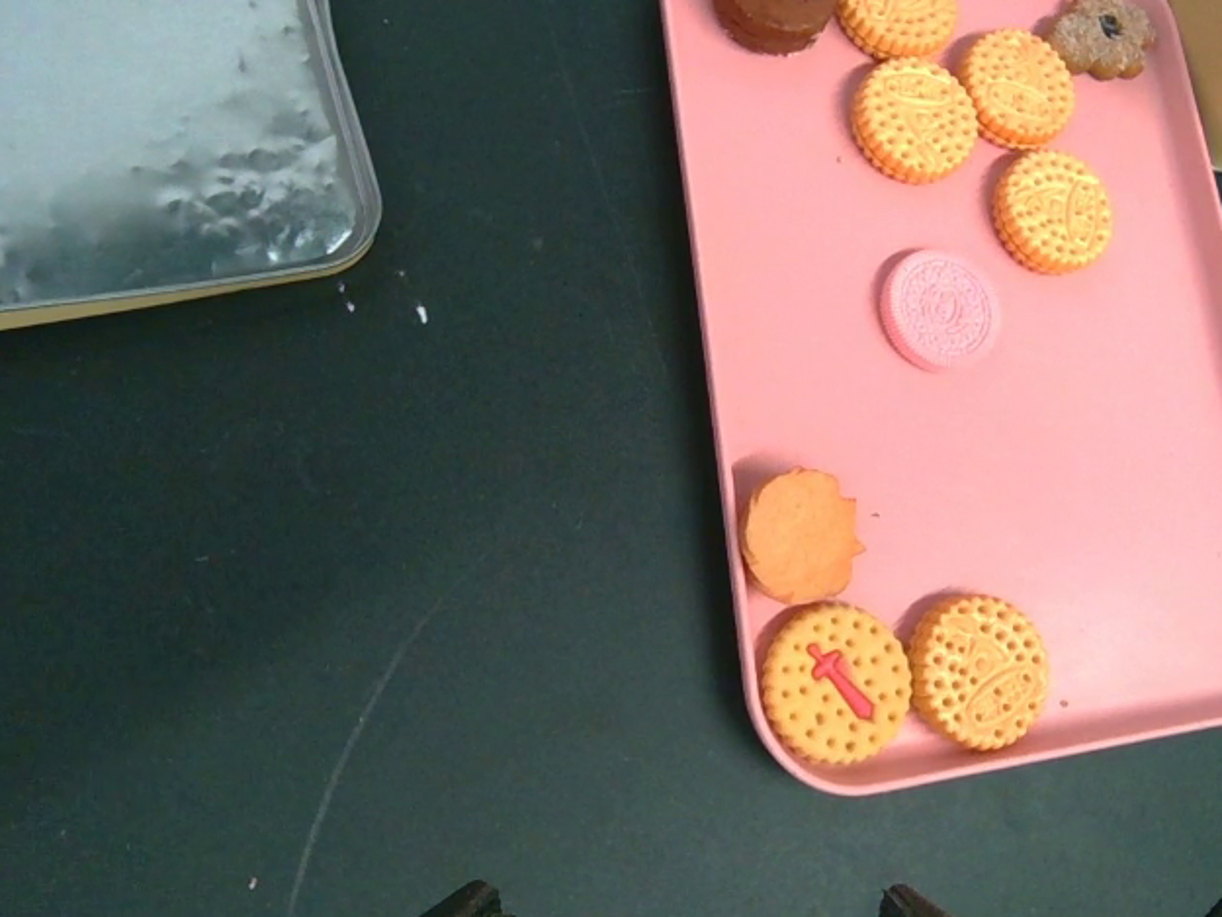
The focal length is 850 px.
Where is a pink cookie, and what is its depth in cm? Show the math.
Position in the image: (941, 309)
Endpoints: (893, 267), (980, 354)
Apparent size = √((980 − 893)² + (354 − 267)²) = 123 px
Real size ≈ 4.3 cm
Depth = focal length × real size / apparent size = 850 × 4.3 / 123 = 29.7 cm
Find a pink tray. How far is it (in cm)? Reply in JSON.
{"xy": [1060, 476], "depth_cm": 30.3}
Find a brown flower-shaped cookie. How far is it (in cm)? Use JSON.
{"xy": [1101, 36], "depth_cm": 33.6}
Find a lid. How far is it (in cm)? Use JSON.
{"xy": [112, 153], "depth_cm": 23.9}
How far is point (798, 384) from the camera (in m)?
0.28
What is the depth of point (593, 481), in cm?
26.2
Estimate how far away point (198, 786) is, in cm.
22.0
